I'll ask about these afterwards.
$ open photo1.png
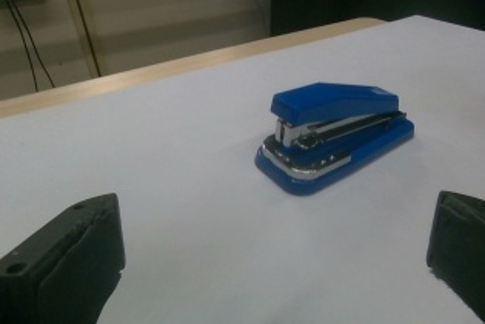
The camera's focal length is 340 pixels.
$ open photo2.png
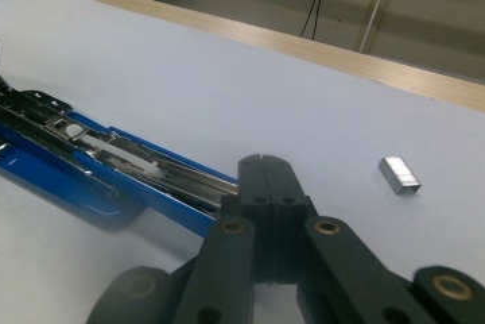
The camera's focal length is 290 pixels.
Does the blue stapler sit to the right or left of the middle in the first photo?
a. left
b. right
b
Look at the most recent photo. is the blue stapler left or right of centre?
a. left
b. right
a
